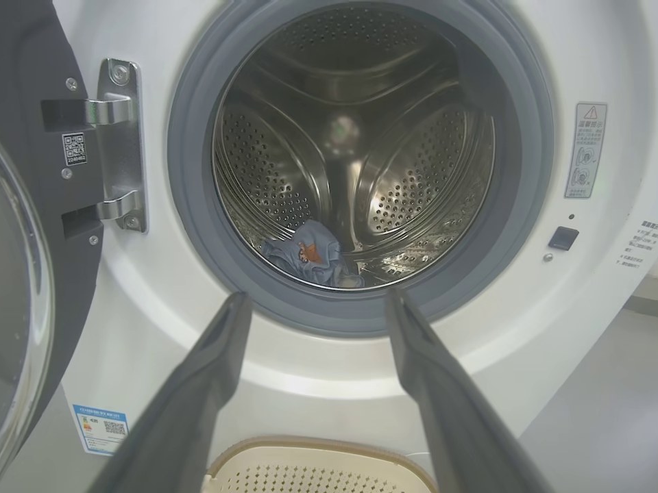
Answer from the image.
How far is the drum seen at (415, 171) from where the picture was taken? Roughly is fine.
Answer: 657 mm
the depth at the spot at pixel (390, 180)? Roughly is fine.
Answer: 662 mm
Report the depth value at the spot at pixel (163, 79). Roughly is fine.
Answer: 258 mm
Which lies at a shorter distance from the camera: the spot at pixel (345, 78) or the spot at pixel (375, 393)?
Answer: The spot at pixel (375, 393)
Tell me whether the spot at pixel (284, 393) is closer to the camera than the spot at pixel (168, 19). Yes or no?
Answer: No
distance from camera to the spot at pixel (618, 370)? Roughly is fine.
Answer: 923 mm
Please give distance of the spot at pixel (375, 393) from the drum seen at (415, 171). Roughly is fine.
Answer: 431 mm
